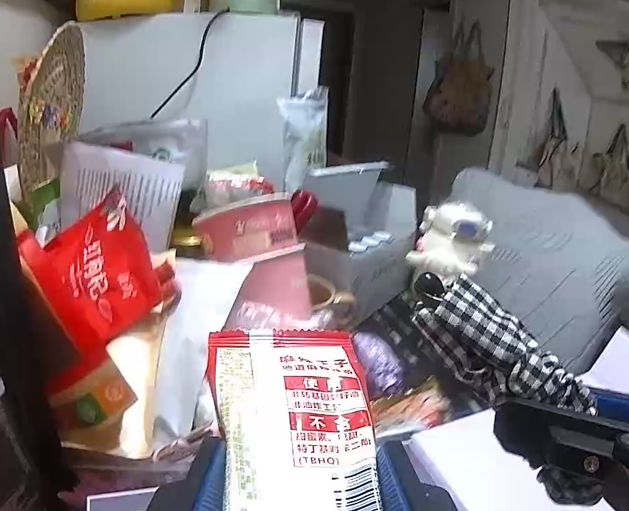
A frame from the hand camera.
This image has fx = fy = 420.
What's the distance to the red bag at (97, 282) from the camera position?
a. 6 inches
b. 12 inches
b
Give the 3D distance separating the red-and-white snack packet at (300, 493) and the red bag at (97, 282).
a. 11 inches
b. 6 inches
a
I'm checking: the spot at (306, 455) further than 7 inches from the camera?
a. Yes
b. No
b
